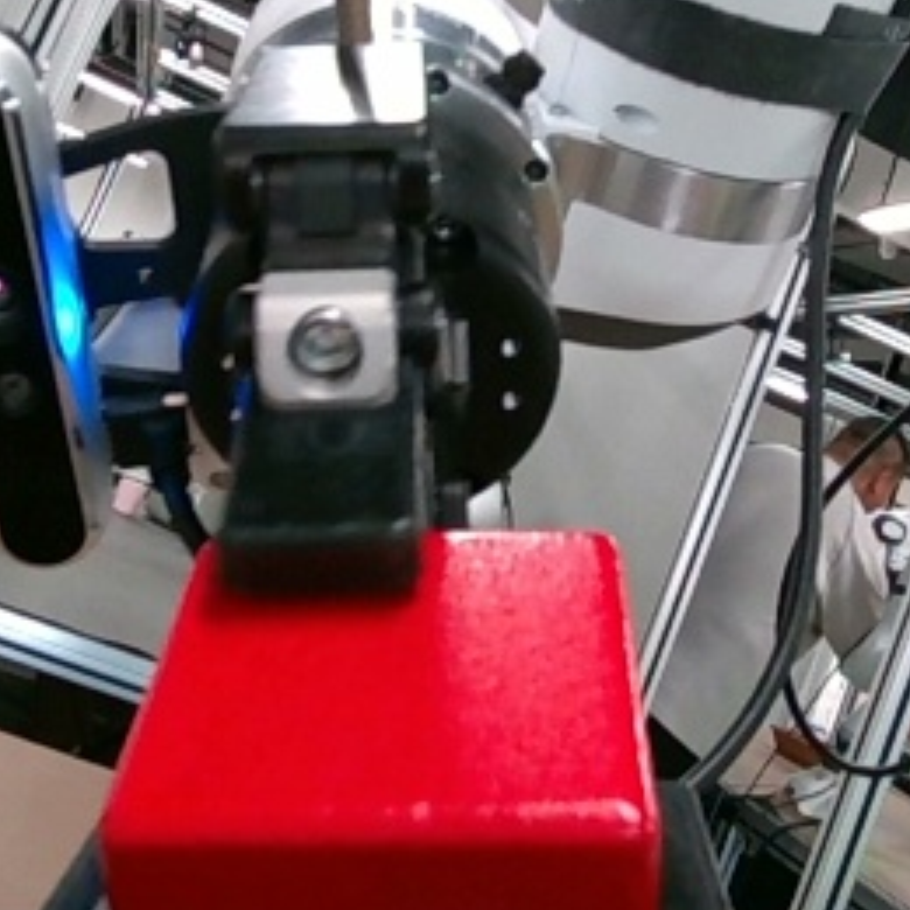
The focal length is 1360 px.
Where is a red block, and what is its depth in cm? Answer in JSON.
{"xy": [386, 834], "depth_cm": 12.0}
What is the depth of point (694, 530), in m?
2.002
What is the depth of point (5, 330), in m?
0.203
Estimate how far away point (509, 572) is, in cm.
15.1
